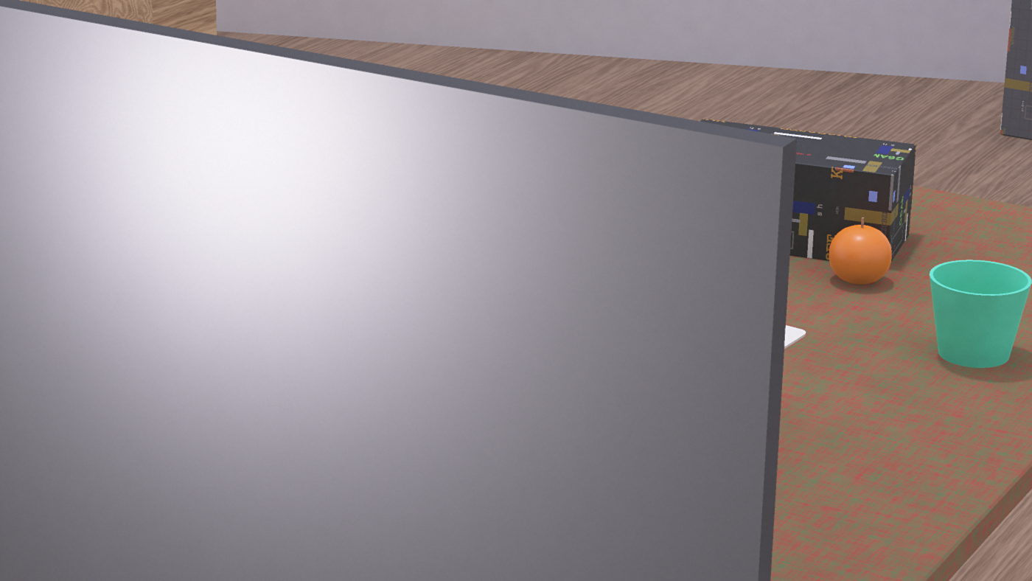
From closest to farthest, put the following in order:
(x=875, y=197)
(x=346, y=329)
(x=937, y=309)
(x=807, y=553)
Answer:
(x=346, y=329) < (x=807, y=553) < (x=937, y=309) < (x=875, y=197)

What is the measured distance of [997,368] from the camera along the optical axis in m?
2.341

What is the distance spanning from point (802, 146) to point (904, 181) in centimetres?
10.9

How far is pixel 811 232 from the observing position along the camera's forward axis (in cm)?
259.3

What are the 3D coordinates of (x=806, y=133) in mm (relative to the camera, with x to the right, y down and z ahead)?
(300, -163, 2667)

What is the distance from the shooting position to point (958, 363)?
7.694ft

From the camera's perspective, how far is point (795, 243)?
2.603 m

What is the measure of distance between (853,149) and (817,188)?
73 mm

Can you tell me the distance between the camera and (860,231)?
251.6cm

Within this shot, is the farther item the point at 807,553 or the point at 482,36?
the point at 482,36

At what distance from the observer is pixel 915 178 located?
4.851 metres

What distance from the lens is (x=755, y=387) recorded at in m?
1.566

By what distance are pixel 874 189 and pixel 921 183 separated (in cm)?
230.1

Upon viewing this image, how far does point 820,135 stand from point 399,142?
1092 mm

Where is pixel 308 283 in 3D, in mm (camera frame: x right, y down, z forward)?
(-138, -5, 1714)

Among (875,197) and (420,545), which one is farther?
(875,197)

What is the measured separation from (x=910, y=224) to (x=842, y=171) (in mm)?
146

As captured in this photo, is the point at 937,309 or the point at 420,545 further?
the point at 937,309

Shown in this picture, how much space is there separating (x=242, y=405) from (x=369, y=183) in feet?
0.682

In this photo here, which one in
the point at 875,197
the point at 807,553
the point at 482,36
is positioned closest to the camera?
the point at 807,553

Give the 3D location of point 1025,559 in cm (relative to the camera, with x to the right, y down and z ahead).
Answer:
(66.6, 35.1, 337.2)

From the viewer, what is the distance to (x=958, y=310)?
91.26 inches

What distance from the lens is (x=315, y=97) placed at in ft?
5.460
